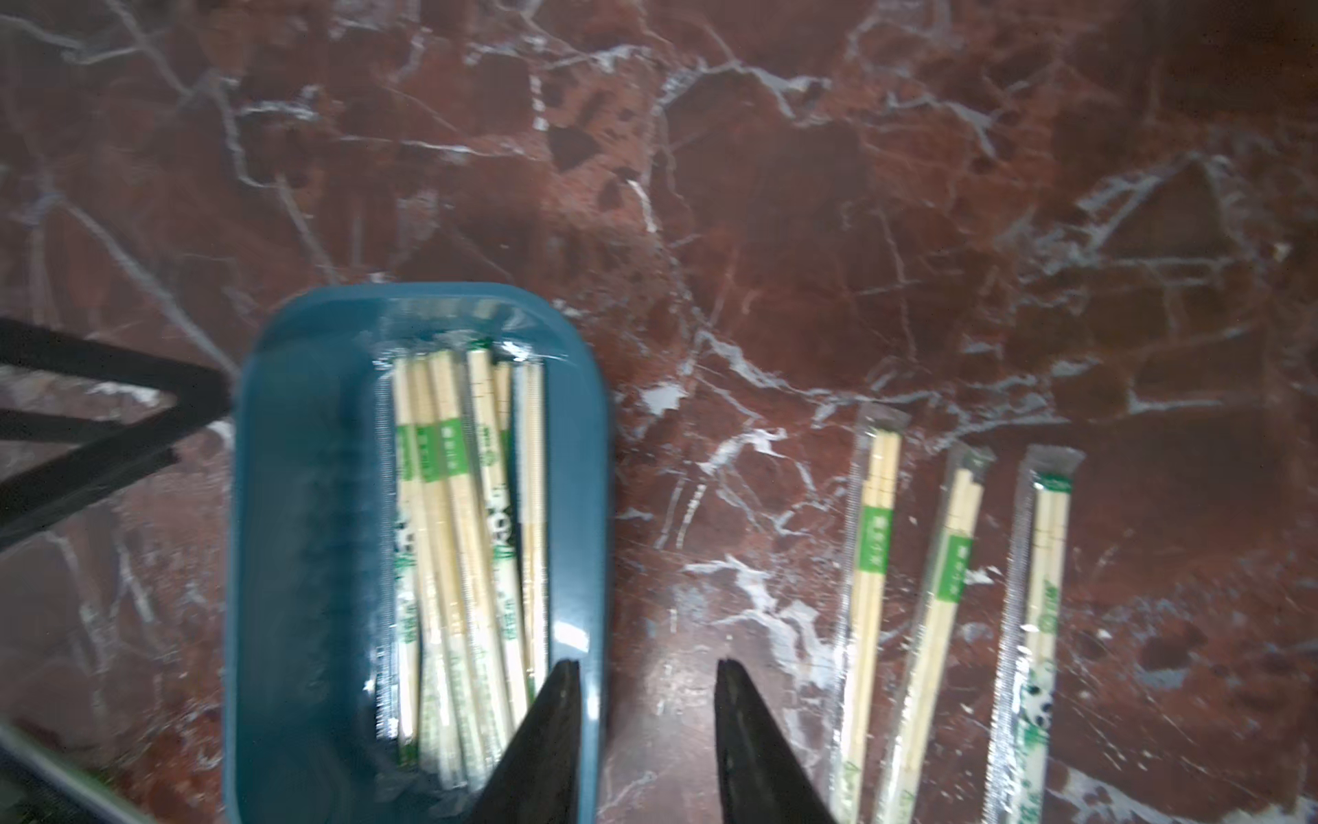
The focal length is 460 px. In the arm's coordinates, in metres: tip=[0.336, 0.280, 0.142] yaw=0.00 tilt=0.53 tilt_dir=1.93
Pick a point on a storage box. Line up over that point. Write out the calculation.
Storage box: at (301, 500)
Going straight down, the gripper lands at: (703, 534)
Offset right in the picture ≈ -0.193 m
Offset up in the picture ≈ 0.013 m
Picture right, in the arm's axes = (cos(yaw), sin(yaw)) = (cos(0.00), sin(0.00)) = (1.000, 0.000)
Picture up, in the arm's axes = (-sin(yaw), cos(yaw)) = (0.000, 1.000)
Move = offset right × picture right + offset up × picture up = -0.193 × (1.000, 0.000) + 0.013 × (0.000, 1.000) = (-0.193, 0.013) m
Target = tip + move = (0.336, 0.280) + (-0.193, 0.013) = (0.143, 0.293) m
Distance to move = √((-0.193)² + 0.013²) = 0.193 m
Lined up before the move (within 0.02 m)? 0.193 ≥ 0.02, so no
